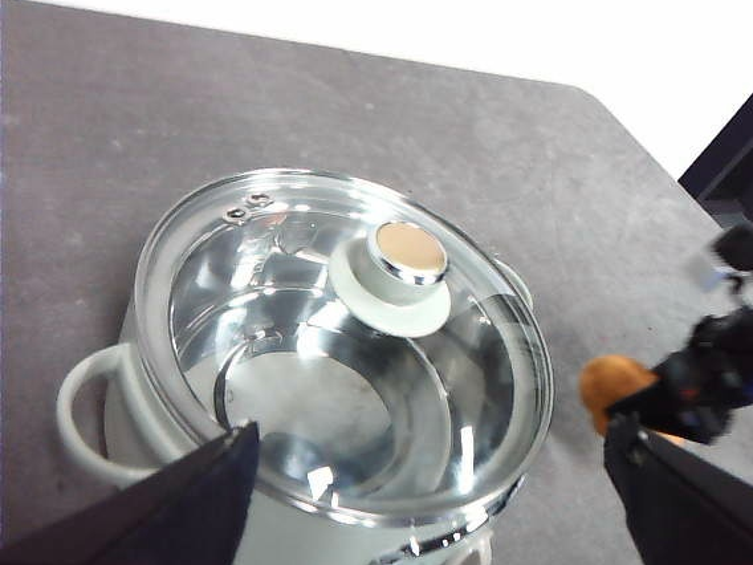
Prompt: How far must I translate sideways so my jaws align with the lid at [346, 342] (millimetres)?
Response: 64 left

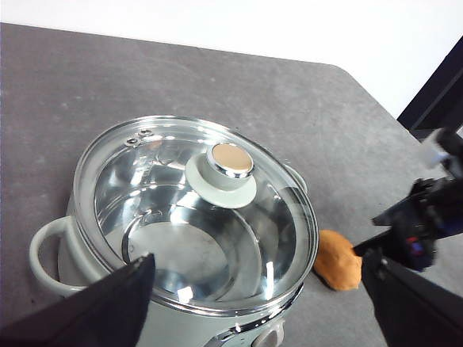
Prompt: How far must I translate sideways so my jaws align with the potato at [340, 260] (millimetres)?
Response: 110 right

